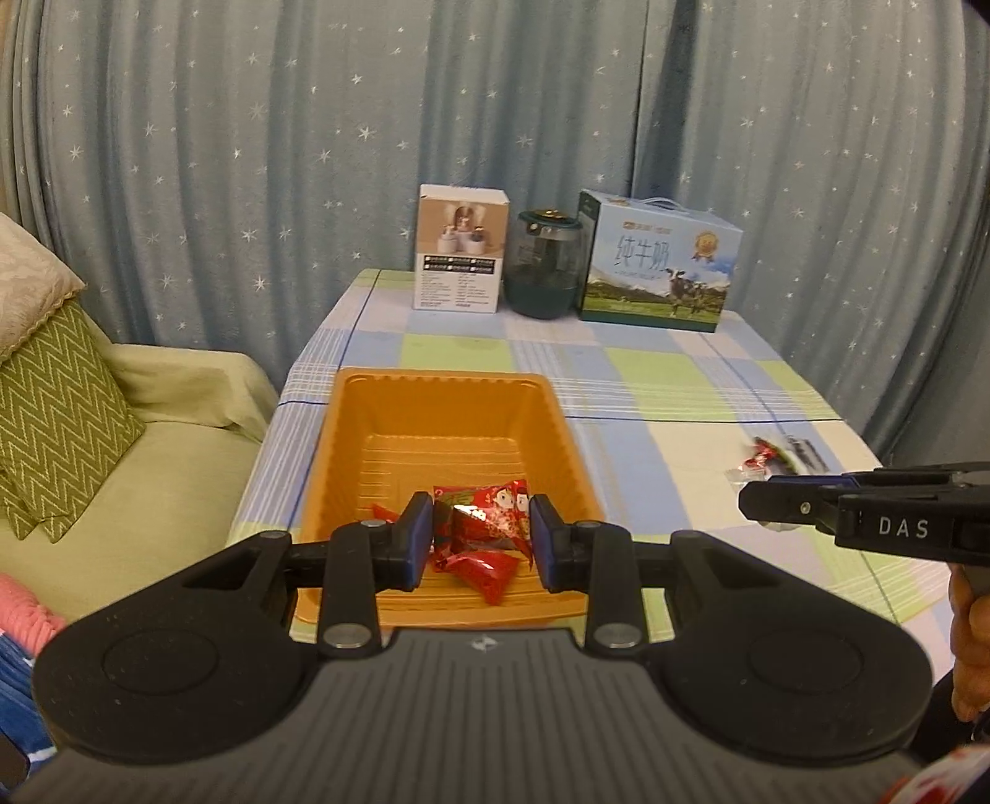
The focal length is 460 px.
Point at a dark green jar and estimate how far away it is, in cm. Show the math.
Location: (545, 266)
Edges: (532, 318), (557, 211)
Span in the image = √((557 - 532)² + (318 - 211)²) = 110 px
True span ≈ 17.9 cm
Distance from the camera = focal length · true span / span in the image = 460 · 17.9 / 110 = 74.9 cm
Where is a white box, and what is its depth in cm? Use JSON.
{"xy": [461, 251], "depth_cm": 68.6}
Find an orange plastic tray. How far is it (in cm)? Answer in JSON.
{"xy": [446, 390], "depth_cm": 46.2}
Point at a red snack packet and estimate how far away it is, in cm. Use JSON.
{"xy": [495, 501], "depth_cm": 15.0}
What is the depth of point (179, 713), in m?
0.037
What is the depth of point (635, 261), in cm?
71.1
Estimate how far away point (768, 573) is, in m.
0.072
